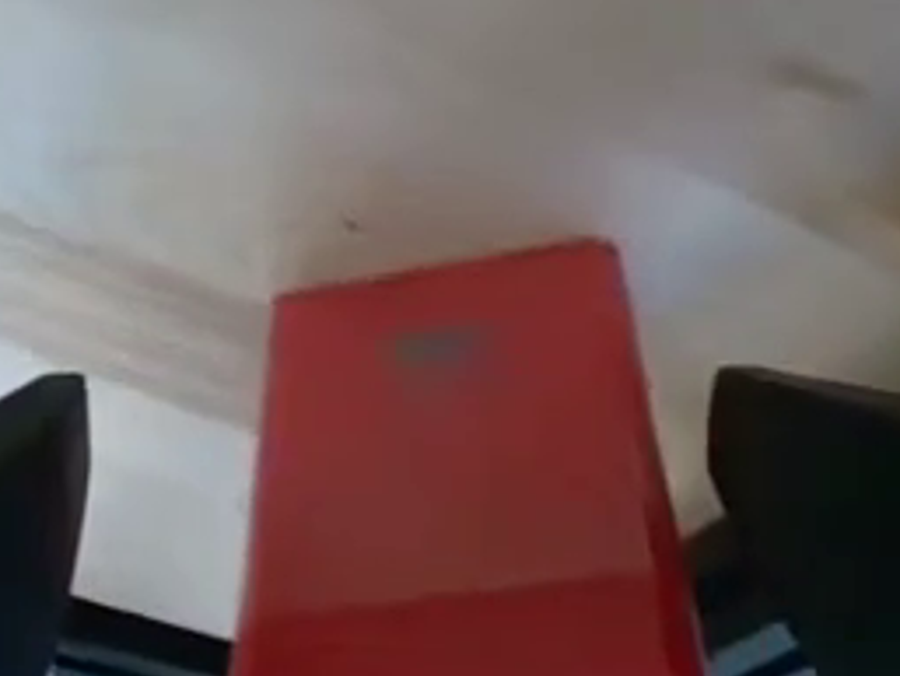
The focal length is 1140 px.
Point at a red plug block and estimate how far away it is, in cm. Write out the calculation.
Position in the image: (464, 639)
Edge pixels: (246, 588), (670, 513)
Size in the image = √((670 - 246)² + (588 - 513)²) = 431 px
Actual size ≈ 4.4 cm
Distance = focal length × actual size / size in the image = 1140 × 4.4 / 431 = 11.6 cm
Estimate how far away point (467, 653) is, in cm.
10.8
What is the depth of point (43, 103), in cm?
12.7
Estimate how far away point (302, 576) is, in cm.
11.9
